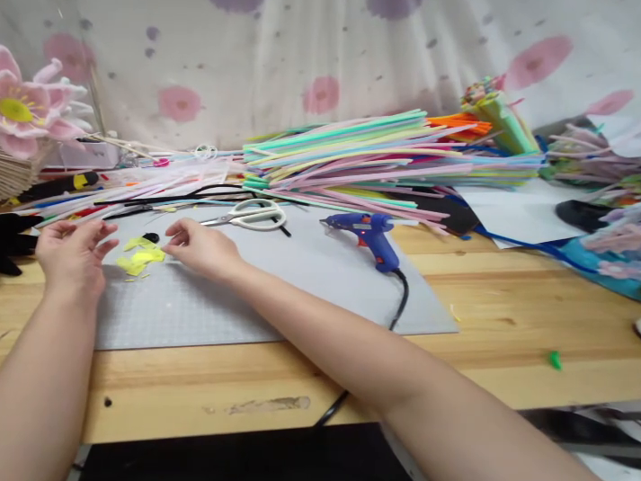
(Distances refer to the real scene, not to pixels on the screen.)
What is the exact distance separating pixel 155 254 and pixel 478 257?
1.608 ft

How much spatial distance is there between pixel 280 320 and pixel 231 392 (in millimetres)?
106

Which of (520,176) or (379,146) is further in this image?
(520,176)

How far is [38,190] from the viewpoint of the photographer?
1.181ft

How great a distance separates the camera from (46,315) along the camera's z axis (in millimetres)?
184

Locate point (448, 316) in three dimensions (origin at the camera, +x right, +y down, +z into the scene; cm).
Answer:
(14.8, 12.8, 41.6)

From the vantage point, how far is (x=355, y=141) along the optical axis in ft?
1.73

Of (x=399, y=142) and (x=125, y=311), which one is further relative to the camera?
(x=399, y=142)

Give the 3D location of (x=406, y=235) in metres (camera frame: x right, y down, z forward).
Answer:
(0.128, -0.009, 0.531)

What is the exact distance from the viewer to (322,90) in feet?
1.80

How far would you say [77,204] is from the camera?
35.2 cm

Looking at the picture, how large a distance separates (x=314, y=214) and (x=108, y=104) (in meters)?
0.44

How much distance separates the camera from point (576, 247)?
590 millimetres

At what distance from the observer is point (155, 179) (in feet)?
1.44

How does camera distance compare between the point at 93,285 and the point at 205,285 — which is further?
the point at 205,285

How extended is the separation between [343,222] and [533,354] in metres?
0.29

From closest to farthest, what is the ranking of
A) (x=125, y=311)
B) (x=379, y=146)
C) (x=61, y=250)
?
1. (x=61, y=250)
2. (x=125, y=311)
3. (x=379, y=146)

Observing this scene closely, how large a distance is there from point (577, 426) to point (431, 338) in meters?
1.18

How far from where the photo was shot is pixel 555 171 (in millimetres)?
765

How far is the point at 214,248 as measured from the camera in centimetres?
28.3

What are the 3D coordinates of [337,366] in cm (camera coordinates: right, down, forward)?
(1.2, 14.0, 24.7)

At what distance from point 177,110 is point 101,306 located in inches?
18.23

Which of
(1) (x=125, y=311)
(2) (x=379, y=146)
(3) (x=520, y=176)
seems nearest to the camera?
(1) (x=125, y=311)
